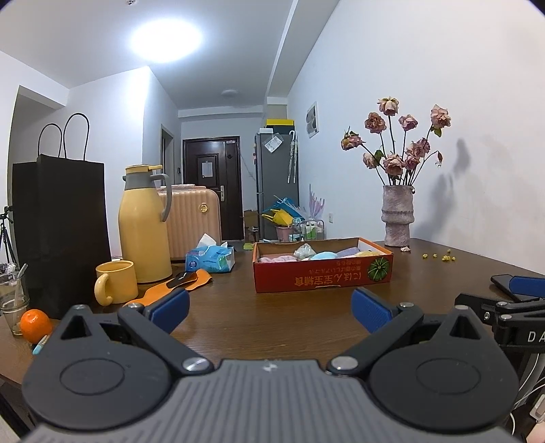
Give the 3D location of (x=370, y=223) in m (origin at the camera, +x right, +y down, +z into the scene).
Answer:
(0.627, -0.025, 1.531)

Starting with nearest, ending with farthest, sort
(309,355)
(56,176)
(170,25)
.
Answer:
1. (309,355)
2. (56,176)
3. (170,25)

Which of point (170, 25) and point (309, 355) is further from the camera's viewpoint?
point (170, 25)

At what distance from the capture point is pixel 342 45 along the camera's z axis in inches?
60.76

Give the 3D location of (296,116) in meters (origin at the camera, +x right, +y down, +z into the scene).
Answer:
(0.338, -1.502, 3.203)

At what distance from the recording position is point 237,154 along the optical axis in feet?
15.979

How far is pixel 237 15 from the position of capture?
1.768 meters

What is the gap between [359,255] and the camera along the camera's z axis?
0.603 meters

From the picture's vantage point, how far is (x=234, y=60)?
2.691 m

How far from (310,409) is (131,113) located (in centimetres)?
333.1

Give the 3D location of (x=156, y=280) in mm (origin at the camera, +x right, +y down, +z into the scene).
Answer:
(-298, 139, 603)

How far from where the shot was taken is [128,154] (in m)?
2.583

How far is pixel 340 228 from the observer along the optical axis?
6.747 feet

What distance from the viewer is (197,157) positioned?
477.6cm

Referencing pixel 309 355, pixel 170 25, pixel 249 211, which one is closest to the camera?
pixel 309 355

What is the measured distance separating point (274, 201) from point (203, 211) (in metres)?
2.625

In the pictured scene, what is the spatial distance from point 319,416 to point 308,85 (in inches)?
118.70

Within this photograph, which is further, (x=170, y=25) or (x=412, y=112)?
(x=170, y=25)

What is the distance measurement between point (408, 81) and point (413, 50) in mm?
167

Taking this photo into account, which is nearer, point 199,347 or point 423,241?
point 199,347

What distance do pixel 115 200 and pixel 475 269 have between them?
3.227 meters

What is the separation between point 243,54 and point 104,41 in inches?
65.70

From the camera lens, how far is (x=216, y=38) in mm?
2156
